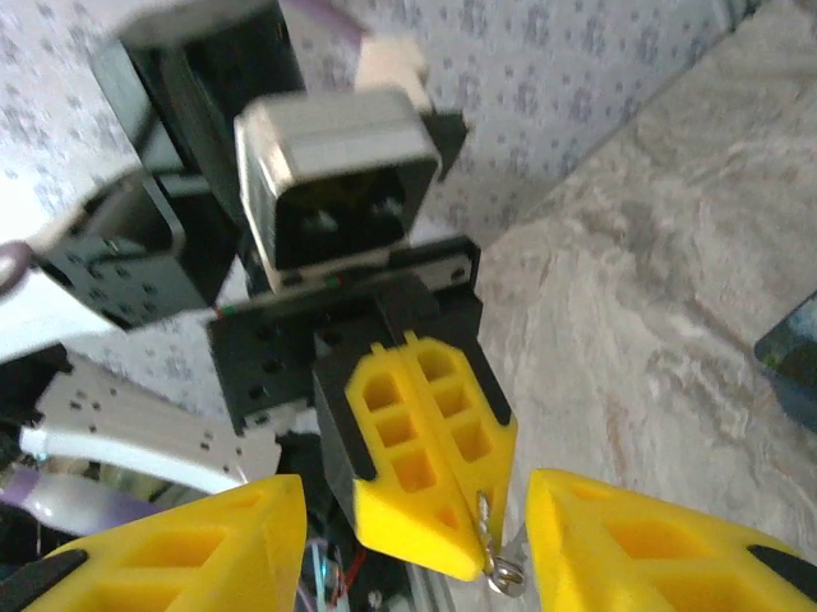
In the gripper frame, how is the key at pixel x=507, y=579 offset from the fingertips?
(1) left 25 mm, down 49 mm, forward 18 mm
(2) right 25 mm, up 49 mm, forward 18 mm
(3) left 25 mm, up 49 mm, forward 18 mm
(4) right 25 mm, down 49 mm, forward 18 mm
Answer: 4
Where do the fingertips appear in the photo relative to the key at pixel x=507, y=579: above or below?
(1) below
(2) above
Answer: 2
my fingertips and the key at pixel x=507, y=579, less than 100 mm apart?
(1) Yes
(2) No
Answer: 1
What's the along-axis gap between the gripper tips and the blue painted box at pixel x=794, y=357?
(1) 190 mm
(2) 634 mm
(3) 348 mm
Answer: 1
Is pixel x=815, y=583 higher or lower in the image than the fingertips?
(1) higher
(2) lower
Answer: 2
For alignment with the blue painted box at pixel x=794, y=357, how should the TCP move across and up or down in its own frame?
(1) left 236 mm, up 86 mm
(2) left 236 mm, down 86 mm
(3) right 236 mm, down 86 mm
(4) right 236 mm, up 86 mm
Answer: 3
